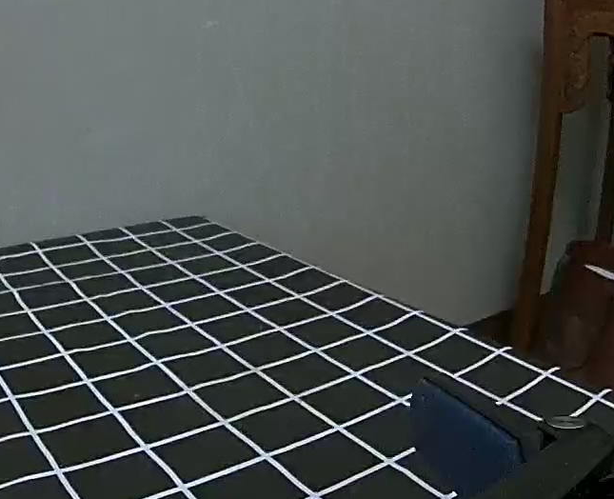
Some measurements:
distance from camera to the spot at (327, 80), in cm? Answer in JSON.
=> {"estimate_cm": 80.9}
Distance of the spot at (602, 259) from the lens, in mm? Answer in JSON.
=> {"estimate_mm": 977}
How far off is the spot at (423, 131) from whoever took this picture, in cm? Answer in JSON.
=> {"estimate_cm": 93.4}
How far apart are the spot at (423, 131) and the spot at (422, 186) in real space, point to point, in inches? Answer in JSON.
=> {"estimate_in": 2.9}
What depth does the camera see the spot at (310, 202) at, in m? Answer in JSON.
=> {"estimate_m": 0.835}
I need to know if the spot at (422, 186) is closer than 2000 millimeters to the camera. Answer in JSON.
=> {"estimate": true}
